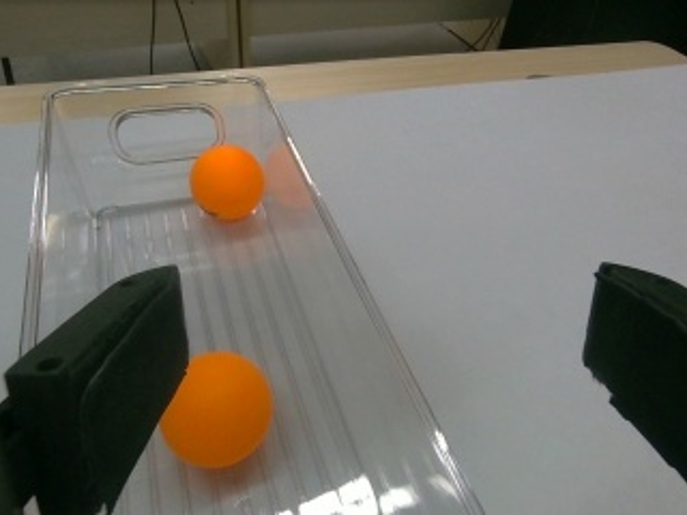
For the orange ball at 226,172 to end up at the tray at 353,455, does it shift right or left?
right
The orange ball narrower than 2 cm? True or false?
false
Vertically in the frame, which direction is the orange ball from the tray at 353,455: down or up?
up
